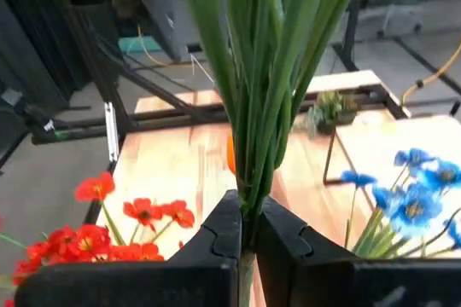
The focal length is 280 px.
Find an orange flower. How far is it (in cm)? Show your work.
Location: (96, 188)
Opposite edges: (90, 178), (98, 200)
Size in pixels = sqrt((98 - 90)**2 + (200 - 178)**2) = 23 px
Physical size ~ 2.2 cm
Distance from the camera = focal length * physical size / size in pixels = 280 * 2.2 / 23 = 26.8 cm
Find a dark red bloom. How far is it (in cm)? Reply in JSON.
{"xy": [139, 210], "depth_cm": 24.9}
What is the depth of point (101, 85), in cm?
68.2
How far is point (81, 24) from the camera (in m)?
0.584
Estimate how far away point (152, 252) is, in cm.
25.4
